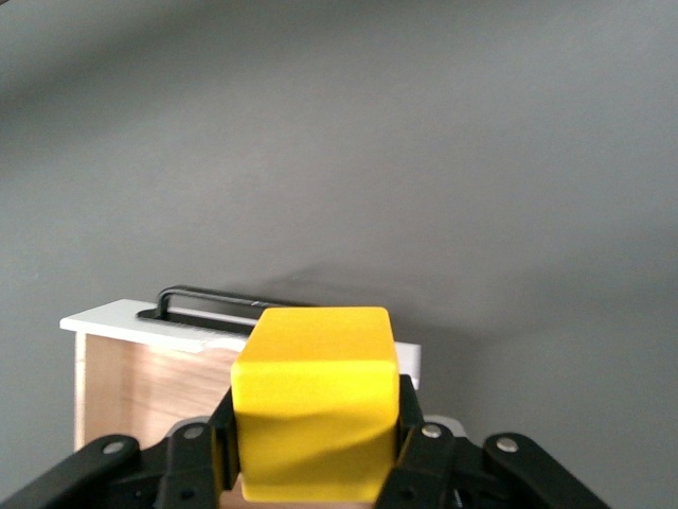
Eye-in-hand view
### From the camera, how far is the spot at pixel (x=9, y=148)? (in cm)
Somewhere near 55 cm.

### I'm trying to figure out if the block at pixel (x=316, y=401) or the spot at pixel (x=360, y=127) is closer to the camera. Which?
The block at pixel (x=316, y=401) is closer to the camera.

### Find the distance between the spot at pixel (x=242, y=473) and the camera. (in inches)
I'd estimate 5 in.

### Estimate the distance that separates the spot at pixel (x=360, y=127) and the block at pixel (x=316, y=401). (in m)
My estimate is 0.39 m.

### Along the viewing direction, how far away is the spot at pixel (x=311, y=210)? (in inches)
The spot at pixel (x=311, y=210) sits about 19 in away.

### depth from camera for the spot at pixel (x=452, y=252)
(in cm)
The spot at pixel (x=452, y=252) sits about 47 cm away.

